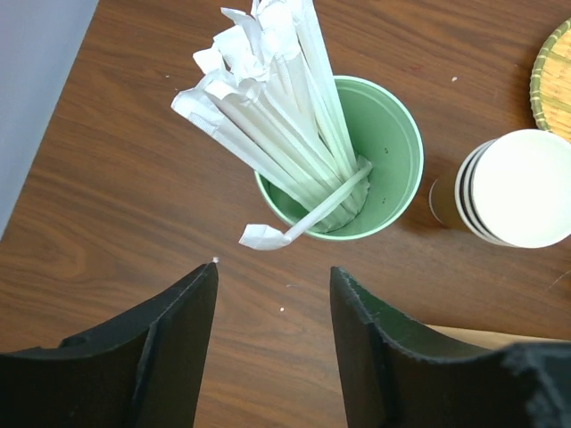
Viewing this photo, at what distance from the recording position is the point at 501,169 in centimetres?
25.6

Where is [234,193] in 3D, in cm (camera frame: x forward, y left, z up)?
(37.1, 6.1, 2.4)

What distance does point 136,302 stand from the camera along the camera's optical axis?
36.9 cm

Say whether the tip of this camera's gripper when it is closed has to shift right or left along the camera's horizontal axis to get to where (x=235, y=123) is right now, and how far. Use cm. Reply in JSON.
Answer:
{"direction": "left", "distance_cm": 2.0}

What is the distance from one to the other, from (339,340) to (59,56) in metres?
0.424

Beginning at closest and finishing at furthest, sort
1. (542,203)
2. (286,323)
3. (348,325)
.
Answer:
(348,325) → (542,203) → (286,323)

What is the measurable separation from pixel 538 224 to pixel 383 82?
20.9 cm

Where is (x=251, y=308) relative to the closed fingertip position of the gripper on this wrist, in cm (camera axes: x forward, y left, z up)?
(22.0, 3.4, -7.3)

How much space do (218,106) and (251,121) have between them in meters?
0.022

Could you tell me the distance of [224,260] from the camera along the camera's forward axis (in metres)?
0.369

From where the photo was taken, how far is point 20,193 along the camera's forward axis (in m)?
0.372

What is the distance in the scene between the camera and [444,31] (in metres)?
0.375

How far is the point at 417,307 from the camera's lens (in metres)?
0.369

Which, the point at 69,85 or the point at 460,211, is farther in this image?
the point at 69,85

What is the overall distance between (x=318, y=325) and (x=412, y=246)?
0.427ft

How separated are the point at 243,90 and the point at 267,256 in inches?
9.03

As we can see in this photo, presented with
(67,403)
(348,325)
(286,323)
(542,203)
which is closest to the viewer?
(67,403)

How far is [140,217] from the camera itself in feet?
1.214

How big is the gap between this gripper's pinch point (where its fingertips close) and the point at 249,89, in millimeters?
88

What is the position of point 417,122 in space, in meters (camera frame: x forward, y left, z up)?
(0.373, -0.137, 0.102)

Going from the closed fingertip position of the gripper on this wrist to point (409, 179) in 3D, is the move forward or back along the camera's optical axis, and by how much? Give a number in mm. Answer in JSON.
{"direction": "forward", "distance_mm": 80}

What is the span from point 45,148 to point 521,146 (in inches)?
17.83

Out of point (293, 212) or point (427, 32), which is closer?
point (293, 212)

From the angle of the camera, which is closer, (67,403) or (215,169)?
(67,403)

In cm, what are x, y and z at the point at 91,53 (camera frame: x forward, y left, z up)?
(37.4, 21.7, 17.8)

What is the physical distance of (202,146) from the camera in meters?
0.372

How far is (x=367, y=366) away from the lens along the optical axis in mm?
83
